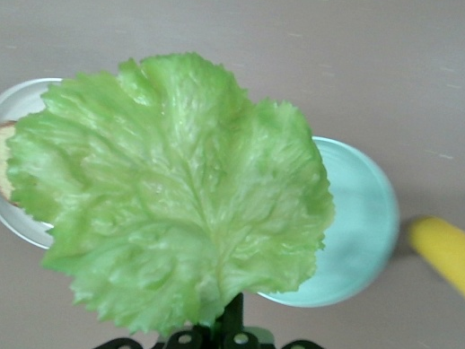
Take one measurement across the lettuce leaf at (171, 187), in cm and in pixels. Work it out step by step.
Physical size ≈ 11.6 cm
Edges: (53, 236), (309, 132)
Apparent size = √((309 − 53)² + (236 − 132)²) = 276 px
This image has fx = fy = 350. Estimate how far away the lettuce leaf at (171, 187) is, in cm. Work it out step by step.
Distance from the camera = focal length × physical size ÷ apparent size = 350 × 11.6 ÷ 276 = 14.7 cm
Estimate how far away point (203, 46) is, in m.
0.381
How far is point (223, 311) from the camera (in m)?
0.148
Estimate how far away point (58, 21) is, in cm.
38.2
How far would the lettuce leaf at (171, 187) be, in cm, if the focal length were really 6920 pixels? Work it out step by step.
Distance from the camera = focal length × physical size ÷ apparent size = 6920 × 11.6 ÷ 276 = 290.8 cm
